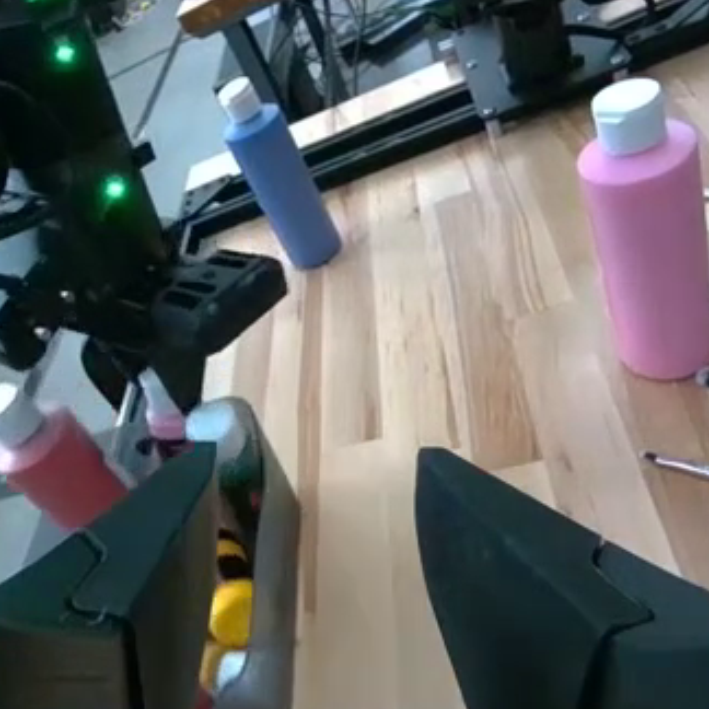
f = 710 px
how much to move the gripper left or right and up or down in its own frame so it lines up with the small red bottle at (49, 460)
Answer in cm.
Left 11.2 cm / down 10.6 cm

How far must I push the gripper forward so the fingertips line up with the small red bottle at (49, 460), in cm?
21.4 cm

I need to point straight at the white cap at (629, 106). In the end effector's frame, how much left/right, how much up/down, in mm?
Right 148 mm / up 58 mm

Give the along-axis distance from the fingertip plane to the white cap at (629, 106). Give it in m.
0.224 m

